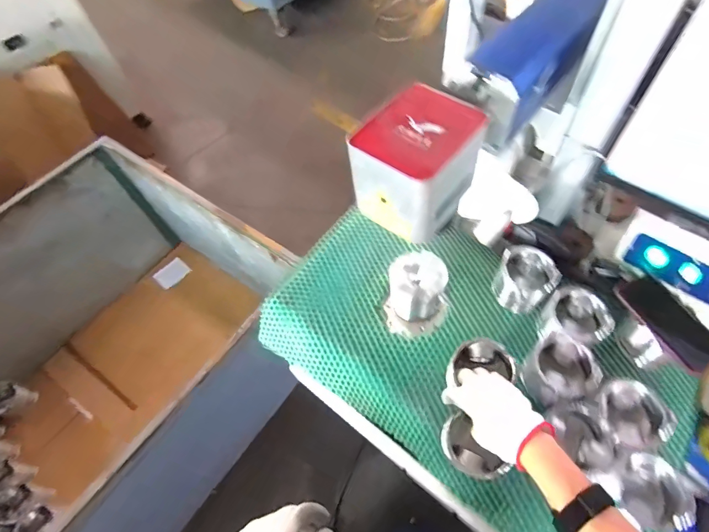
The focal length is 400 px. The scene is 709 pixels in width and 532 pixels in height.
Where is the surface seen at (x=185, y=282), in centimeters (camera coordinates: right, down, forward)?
(-58.7, 5.7, 145.4)

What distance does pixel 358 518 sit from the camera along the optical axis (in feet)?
4.19

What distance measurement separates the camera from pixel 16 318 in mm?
1185

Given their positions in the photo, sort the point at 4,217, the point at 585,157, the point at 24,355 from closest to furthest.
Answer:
the point at 585,157 → the point at 4,217 → the point at 24,355

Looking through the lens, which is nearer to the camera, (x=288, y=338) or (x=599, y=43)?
(x=599, y=43)

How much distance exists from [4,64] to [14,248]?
113.8cm

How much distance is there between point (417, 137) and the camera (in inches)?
15.29

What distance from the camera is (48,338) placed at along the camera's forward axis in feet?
4.33

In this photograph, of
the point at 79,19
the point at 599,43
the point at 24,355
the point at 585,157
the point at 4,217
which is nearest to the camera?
the point at 599,43

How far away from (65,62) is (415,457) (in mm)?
2219

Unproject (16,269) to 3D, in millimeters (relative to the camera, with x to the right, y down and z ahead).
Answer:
(-867, 8, 1108)

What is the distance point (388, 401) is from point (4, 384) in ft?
4.07

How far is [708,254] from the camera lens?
712 millimetres

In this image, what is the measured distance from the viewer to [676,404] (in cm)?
60.7

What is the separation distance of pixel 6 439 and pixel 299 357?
1071mm

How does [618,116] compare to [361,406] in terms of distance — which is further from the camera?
[361,406]

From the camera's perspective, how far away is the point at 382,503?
1.30m

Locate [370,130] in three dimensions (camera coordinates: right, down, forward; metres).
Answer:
(0.017, -0.132, 0.389)

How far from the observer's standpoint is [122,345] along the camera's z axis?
134.6cm

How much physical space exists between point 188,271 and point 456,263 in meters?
1.08

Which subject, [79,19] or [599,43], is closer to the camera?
[599,43]

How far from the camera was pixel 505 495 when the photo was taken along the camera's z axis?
22.69 inches

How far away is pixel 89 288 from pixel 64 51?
1.18 m
